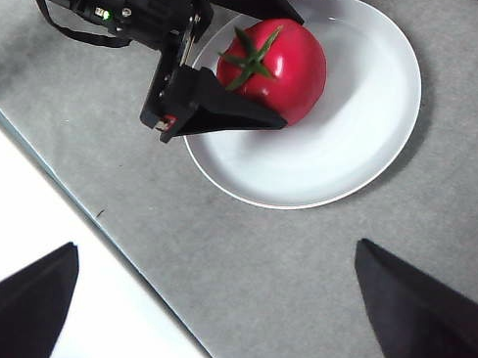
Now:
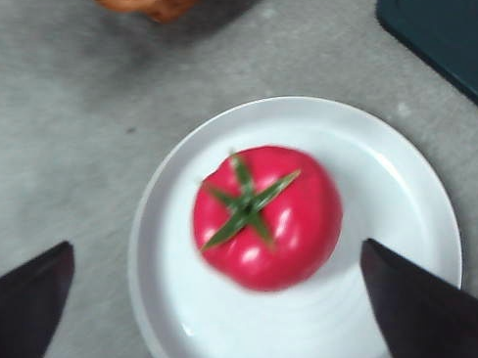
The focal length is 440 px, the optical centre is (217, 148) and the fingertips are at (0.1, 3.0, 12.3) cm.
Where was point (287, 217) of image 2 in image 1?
[280, 60]
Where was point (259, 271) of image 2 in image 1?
[267, 99]
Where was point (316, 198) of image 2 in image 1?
[299, 43]
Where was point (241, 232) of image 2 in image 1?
[251, 77]
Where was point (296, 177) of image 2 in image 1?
[283, 33]
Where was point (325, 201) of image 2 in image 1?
[307, 46]
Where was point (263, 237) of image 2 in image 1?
[267, 77]
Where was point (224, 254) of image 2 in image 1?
[243, 92]
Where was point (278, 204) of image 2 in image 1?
[272, 52]
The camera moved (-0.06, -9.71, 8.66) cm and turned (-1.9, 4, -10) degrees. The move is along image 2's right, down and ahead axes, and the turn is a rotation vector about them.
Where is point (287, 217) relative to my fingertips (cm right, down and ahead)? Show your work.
In image 1: (280, 60)
Lens distortion: small
Corrected for the turn = (280, 60) rotated by (1.9, -4, 10) degrees = (265, 55)
Parallax in y = 55 − 217 = -162 px
Pixels from centre = 55 − 148 = -93 px
Depth = (focal length × move down − pixels from centre × move ahead) ÷ parallax = (440 × (-9.71) − (-93) × 8.66) ÷ (-162) = (-4272.4 − (-805.38)) ÷ (-162) = -3467.02 ÷ (-162) = 21.4 cm
Right of the camera = (x − centre x) × depth ÷ focal length = (287 − 217) × 21.4 ÷ 440 = 3.4 cm
Down from the camera = (y − centre y) × depth ÷ focal length = (217 − 148) × 21.4 ÷ 440 = 3.4 cm
Offset = (right, down, depth) − fingertips = (3.4, 3.4, 21.4) − (0.1, 3.0, 12.3) = (3.3, 0.4, 9.1) cm
Is that point where the fingertips would close? no
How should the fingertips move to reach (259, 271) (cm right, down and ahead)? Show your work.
In image 1: (267, 99)
Lens distortion: small
Corrected for the turn = (267, 99) rotated by (1.9, -4, 10) degrees = (245, 91)
Parallax in y = 91 − 271 = -180 px
Pixels from centre = 91 − 148 = -57 px
Depth = (focal length × move down − pixels from centre × move ahead) ÷ parallax = (440 × (-9.71) − (-57) × 8.66) ÷ (-180) = (-4272.4 − (-493.62)) ÷ (-180) = -3778.78 ÷ (-180) = 21.0 cm
Right of the camera = (x − centre x) × depth ÷ focal length = (259 − 217) × 21.0 ÷ 440 = 2.0 cm
Down from the camera = (y − centre y) × depth ÷ focal length = (271 − 148) × 21.0 ÷ 440 = 5.9 cm
Offset = (right, down, depth) − fingertips = (2.0, 5.9, 21.0) − (0.1, 3.0, 12.3) = (1.9, 2.9, 8.7) cm
Is that point where the fingertips would close? no
